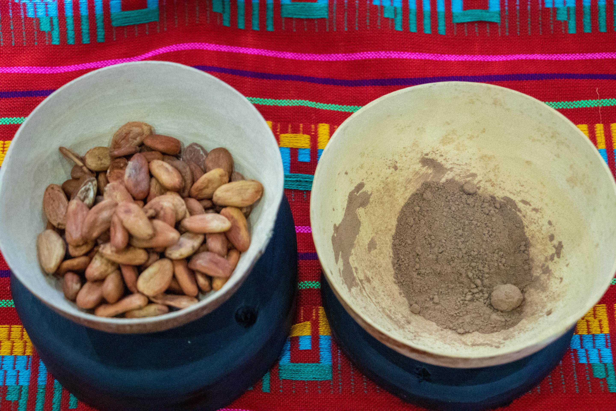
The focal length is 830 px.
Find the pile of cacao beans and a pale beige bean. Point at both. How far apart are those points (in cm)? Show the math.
Pile of cacao beans: pixel (145, 223), depth: about 33.8 cm
Pale beige bean: pixel (122, 306), depth: about 34.2 cm
Offset in the image plane: about 3.6 cm
Depth offset = 34.2 - 33.8 = 0.4 cm
Total distance = sqrt(offset in the image plane^2 + depth offset^2) = sqrt(3.6^2 + 0.4^2) = 3.6 cm
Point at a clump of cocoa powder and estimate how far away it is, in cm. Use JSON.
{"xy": [460, 256], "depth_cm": 40.4}
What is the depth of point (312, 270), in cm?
45.8
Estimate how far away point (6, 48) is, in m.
0.505
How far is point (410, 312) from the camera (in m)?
0.396
